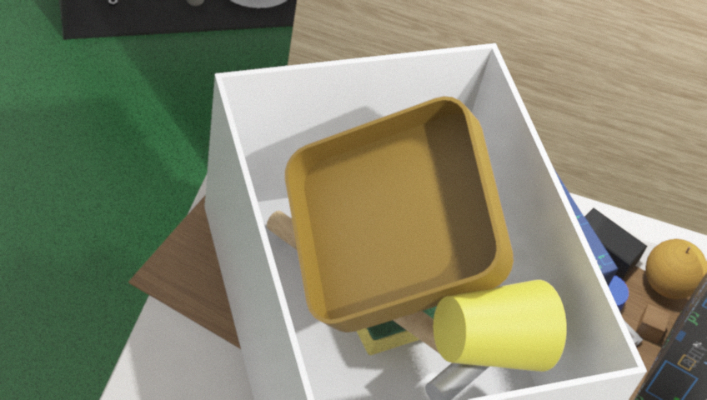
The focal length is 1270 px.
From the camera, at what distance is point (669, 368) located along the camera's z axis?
49.69 inches

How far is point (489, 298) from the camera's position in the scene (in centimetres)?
117.4

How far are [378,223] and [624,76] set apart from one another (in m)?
0.600

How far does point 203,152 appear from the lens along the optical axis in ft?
7.737

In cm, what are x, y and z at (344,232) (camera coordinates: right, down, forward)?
(-0.9, 3.3, 127.2)

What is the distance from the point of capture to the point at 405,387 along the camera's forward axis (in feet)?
4.318

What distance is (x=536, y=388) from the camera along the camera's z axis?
42.66 inches

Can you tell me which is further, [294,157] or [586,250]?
[294,157]

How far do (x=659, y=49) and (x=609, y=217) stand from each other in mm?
290

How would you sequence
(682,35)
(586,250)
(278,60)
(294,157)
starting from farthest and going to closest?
(278,60) → (682,35) → (294,157) → (586,250)

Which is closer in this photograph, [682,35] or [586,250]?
[586,250]

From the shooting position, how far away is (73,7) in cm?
252.4

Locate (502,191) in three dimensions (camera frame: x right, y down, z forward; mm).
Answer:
(159, -9, 1355)

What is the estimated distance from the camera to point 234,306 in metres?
1.322

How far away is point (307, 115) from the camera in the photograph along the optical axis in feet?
4.377

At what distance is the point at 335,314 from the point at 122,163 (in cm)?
115.5

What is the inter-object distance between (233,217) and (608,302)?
37.4 centimetres
